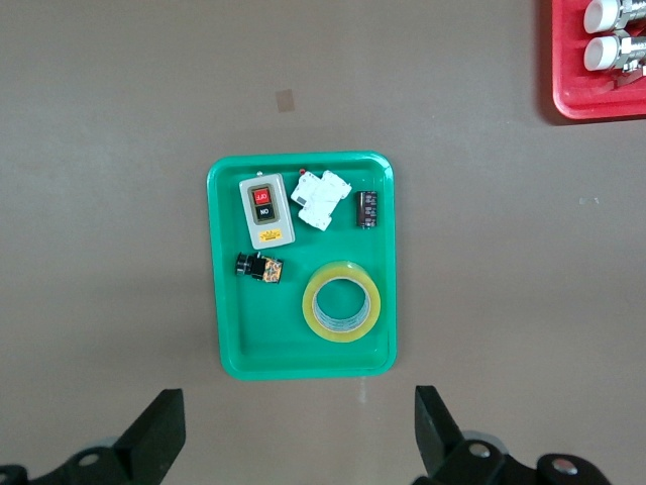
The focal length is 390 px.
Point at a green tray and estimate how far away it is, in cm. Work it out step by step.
Pixel: (251, 338)
Edges: (299, 154), (308, 378)
Size in pixels = sqrt((308 - 299)**2 + (378 - 154)**2) = 224 px
Real size ~ 33.2 cm
Distance from the camera = focal length * real size / size in pixels = 390 * 33.2 / 224 = 57.8 cm
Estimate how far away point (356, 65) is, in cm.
55.9
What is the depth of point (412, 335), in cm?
61.3
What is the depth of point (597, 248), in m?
0.594
